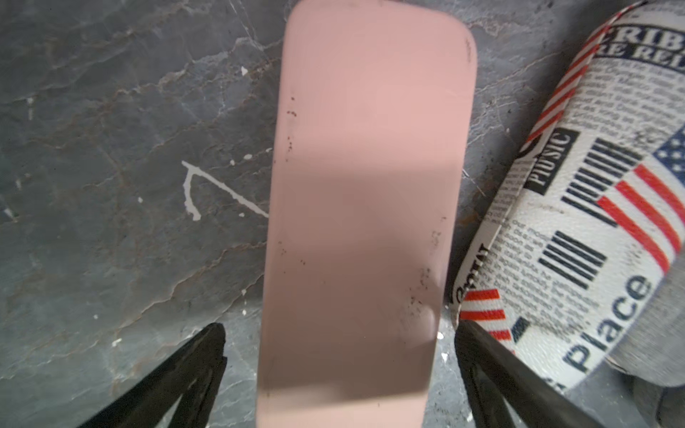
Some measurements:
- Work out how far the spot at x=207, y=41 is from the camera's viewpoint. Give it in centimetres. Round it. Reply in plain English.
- Close to 10 centimeters.
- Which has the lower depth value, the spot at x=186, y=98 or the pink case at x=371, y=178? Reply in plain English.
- Should be the pink case at x=371, y=178.
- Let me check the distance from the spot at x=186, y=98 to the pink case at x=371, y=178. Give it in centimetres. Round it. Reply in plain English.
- About 9 centimeters.
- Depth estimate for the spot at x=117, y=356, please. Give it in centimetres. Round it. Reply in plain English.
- Somewhere near 11 centimeters.
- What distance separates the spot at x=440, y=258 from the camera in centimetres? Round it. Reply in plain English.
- About 9 centimeters.
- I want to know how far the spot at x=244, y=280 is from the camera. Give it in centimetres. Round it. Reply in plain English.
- Maybe 12 centimeters.
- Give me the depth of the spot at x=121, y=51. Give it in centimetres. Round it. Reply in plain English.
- The camera is 10 centimeters from the spot at x=121, y=51.
